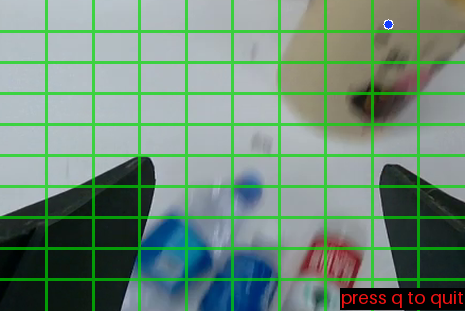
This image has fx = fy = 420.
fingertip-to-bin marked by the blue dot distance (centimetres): 35.0
